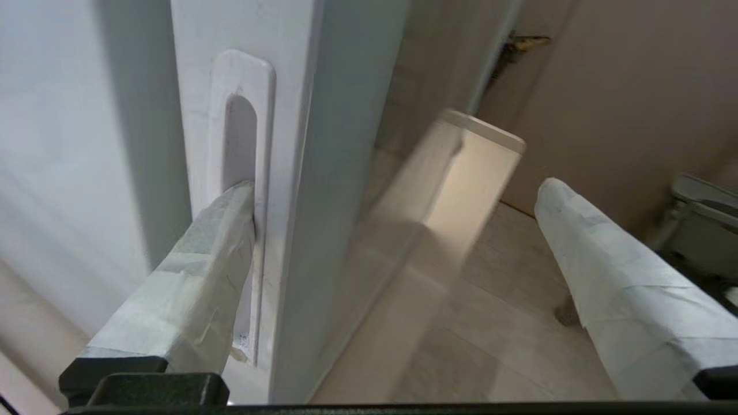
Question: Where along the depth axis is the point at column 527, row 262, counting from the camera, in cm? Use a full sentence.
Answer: The depth of the point at column 527, row 262 is 198.6 centimetres.

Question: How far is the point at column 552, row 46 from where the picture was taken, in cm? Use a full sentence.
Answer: From where the picture was taken, the point at column 552, row 46 is about 173.1 centimetres away.

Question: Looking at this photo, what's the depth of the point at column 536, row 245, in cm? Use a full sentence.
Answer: The range from the camera to the point at column 536, row 245 is 210.3 centimetres.

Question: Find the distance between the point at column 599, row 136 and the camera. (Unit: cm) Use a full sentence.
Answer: In camera coordinates, the point at column 599, row 136 has a depth of 184.7 centimetres.

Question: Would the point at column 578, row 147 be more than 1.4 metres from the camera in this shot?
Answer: yes

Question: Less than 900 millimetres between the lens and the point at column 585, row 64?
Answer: no

